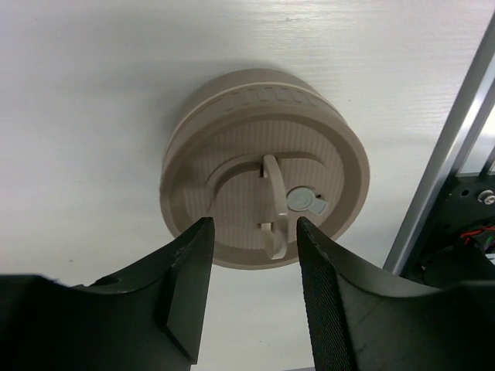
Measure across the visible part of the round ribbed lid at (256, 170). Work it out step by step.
Real size ~ 11.6 cm
Edges: (180, 118), (343, 230)
Size in the image = sqrt((343 - 180)**2 + (230 - 118)**2) = 198 px
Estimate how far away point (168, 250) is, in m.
0.100
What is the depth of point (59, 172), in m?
0.206
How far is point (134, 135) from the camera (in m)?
0.198
